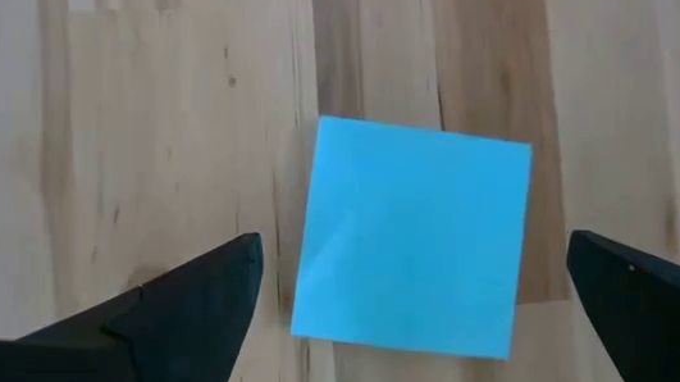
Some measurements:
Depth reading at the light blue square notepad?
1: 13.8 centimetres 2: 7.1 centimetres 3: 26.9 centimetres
1
